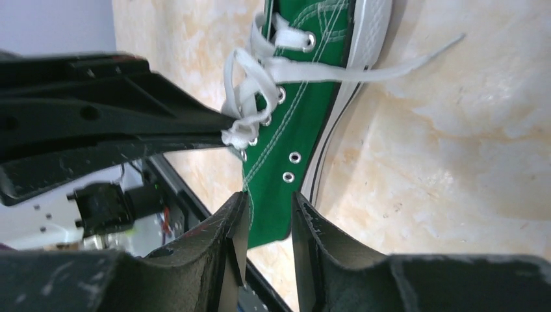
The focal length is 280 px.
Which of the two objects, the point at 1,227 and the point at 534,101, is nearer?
the point at 534,101

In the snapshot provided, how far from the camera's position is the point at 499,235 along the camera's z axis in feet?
0.49

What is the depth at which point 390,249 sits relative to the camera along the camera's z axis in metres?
0.20

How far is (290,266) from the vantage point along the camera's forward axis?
301 millimetres

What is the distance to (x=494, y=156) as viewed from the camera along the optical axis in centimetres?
14.4

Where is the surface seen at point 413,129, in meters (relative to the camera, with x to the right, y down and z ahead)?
(0.084, -0.018, 0.171)

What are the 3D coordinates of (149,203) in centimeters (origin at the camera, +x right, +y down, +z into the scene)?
(-23.1, 8.3, 51.4)

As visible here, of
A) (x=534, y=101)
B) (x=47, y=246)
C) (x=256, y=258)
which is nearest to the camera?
(x=534, y=101)

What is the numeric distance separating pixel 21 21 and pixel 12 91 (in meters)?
0.56

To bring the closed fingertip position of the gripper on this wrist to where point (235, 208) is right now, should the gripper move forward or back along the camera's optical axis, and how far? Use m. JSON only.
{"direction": "back", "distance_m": 0.036}

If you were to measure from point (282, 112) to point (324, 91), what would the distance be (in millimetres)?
28

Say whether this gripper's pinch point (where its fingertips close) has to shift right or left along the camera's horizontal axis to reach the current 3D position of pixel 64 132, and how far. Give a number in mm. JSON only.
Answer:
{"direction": "left", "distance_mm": 105}

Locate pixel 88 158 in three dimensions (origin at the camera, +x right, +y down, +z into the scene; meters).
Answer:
(-0.105, 0.000, 0.157)

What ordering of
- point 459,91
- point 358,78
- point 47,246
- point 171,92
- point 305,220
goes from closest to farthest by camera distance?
1. point 305,220
2. point 459,91
3. point 358,78
4. point 171,92
5. point 47,246

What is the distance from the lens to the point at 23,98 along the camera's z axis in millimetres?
136

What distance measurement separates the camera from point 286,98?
169mm

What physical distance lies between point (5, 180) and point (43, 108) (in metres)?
0.04

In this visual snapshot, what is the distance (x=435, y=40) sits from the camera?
15.1cm

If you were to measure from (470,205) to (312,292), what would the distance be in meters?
0.13

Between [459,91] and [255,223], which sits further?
[255,223]

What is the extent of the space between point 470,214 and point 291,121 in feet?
0.38

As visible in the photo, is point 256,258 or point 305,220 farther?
point 256,258

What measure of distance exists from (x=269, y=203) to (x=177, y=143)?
7.9 cm

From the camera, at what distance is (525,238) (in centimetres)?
14.1

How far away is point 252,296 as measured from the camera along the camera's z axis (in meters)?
0.37

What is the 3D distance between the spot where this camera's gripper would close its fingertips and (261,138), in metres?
0.05

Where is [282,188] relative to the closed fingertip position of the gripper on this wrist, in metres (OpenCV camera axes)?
(0.009, 0.002, 0.055)
